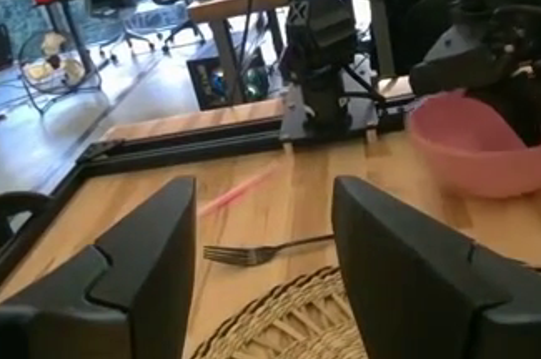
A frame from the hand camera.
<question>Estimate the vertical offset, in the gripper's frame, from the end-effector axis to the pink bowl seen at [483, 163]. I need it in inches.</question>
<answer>6 in down.</answer>
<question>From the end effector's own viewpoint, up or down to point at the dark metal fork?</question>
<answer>Down.</answer>
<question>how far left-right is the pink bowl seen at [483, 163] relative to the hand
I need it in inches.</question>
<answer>9 in to the right.</answer>
